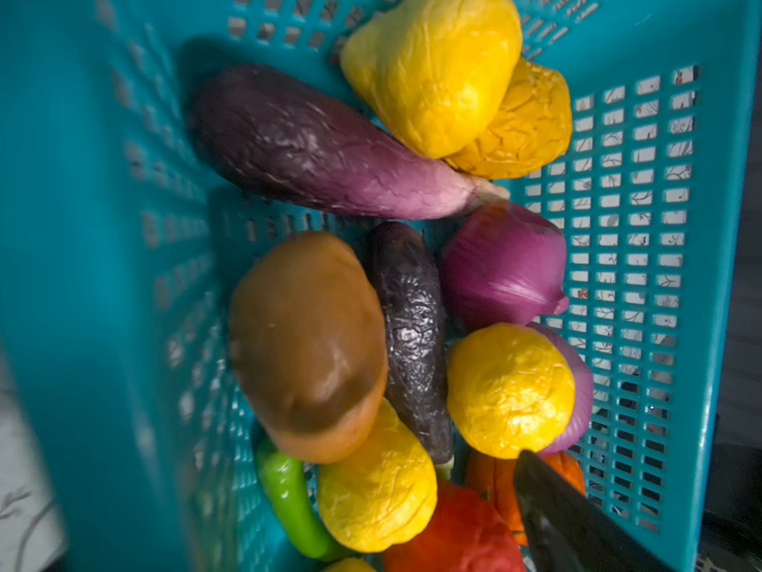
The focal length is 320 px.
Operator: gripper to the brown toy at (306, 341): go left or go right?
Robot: left
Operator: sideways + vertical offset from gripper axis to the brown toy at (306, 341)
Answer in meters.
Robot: 0.013 left and 0.030 up
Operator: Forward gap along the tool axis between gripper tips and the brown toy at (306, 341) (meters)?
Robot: 0.019
